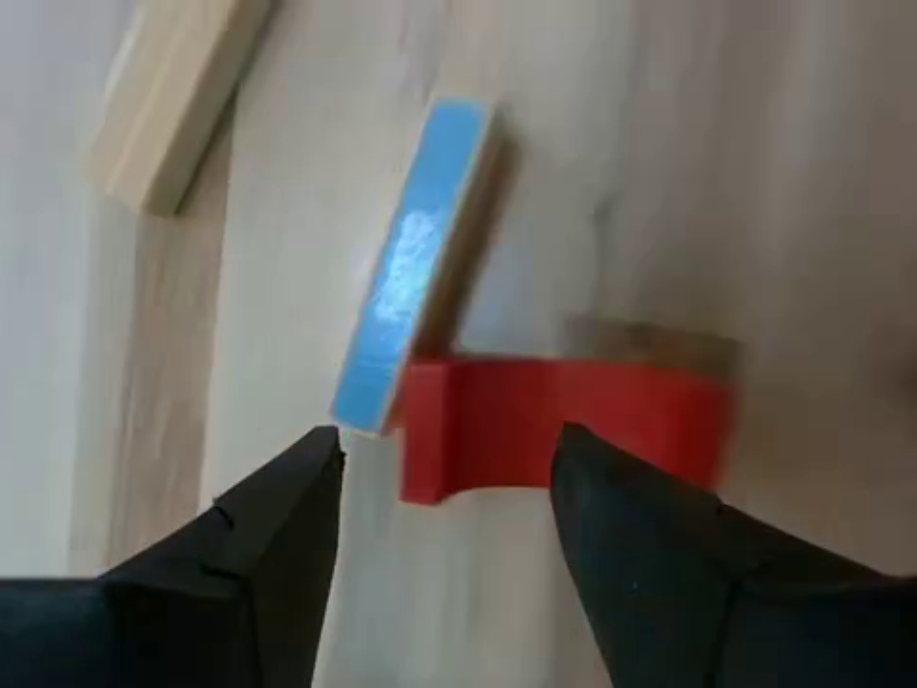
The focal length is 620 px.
The horizontal offset in the image from the tool tip to the thin blue block is 0.5 cm left.
In the gripper's forward direction, the gap from the tips to the tan bar measures 6.6 cm.
The lateral shift required before the jaws line up with the tan bar is 6.1 cm left.
The axial distance from the jaws to the thin blue block is 3.0 cm.
Aligning the fingers with the thin blue block, as seen in the wrist camera, takes a vertical move of 2.7 cm up.
